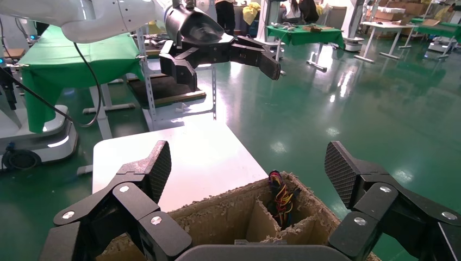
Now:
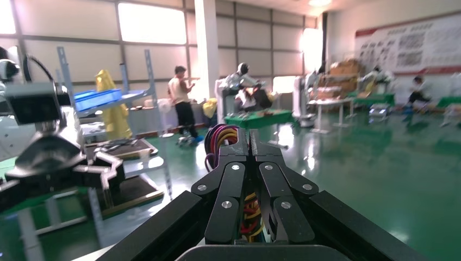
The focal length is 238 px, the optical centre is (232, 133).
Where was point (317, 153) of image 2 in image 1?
[352, 81]
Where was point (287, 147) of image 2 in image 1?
[325, 69]
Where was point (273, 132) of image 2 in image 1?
[315, 51]
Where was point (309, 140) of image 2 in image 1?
[349, 66]
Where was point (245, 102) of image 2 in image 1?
[289, 12]
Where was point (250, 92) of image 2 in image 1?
[297, 1]
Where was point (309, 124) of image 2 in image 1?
[355, 48]
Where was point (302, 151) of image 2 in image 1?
[338, 77]
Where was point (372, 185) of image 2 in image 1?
[404, 123]
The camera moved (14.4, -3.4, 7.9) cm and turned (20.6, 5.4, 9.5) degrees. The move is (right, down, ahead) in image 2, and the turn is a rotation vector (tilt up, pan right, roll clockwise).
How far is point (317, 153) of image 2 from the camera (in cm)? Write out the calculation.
In image 1: (352, 81)
Lens distortion: small
Without the rotation = (352, 81) rotated by (-20.6, -5.4, -9.5) degrees = (320, 151)
Shift in x = 320 - 317 = 3 px, too small to triangulate
Depth ≈ 432.2 cm
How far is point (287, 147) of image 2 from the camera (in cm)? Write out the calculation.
In image 1: (325, 69)
Lens distortion: small
Without the rotation = (325, 69) rotated by (-20.6, -5.4, -9.5) degrees = (293, 145)
Shift in x = 293 - 287 = 6 px, too small to triangulate
Depth ≈ 485.8 cm
